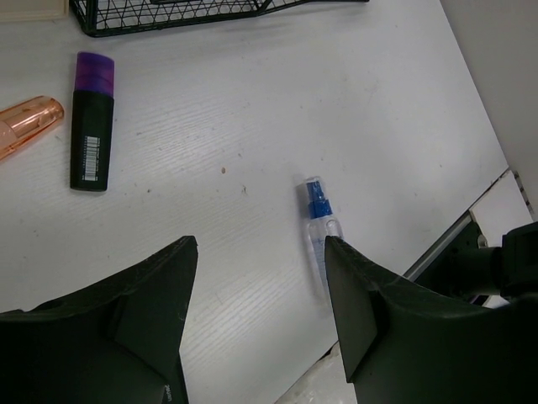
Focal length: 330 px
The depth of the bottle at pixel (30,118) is 22.3cm.
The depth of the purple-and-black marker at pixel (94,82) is 24.5cm.
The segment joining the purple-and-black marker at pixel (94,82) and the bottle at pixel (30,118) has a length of 5.1cm.
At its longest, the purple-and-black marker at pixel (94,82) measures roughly 10.6cm.
